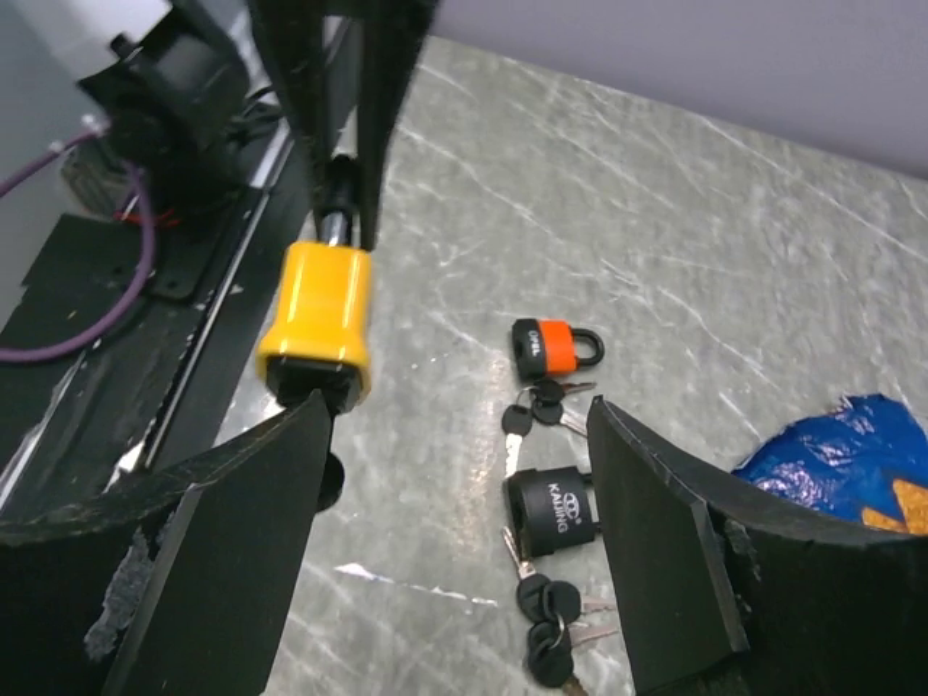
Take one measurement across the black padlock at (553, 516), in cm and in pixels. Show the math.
Physical size ≈ 5.2 cm
Edge pixels: (545, 470), (559, 548)
Size in the image = √((559 − 545)² + (548 − 470)²) = 79 px
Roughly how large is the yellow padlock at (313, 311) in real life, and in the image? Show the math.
Physical size ≈ 3.9 cm
Edge pixels: (313, 242), (313, 387)
Size in the image = 387 − 242 = 145 px
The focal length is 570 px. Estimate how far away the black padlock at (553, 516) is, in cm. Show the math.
Distance = focal length × physical size / size in the image = 570 × 5.2 / 79 = 37.5 cm
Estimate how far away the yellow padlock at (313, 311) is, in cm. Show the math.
Distance = focal length × physical size / size in the image = 570 × 3.9 / 145 = 15.3 cm
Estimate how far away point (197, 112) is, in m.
0.343
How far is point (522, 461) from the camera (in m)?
0.417
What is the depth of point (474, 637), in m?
0.365
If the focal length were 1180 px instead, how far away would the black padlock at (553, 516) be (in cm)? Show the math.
Distance = focal length × physical size / size in the image = 1180 × 5.2 / 79 = 77.7 cm
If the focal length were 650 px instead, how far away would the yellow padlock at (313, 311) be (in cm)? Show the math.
Distance = focal length × physical size / size in the image = 650 × 3.9 / 145 = 17.5 cm
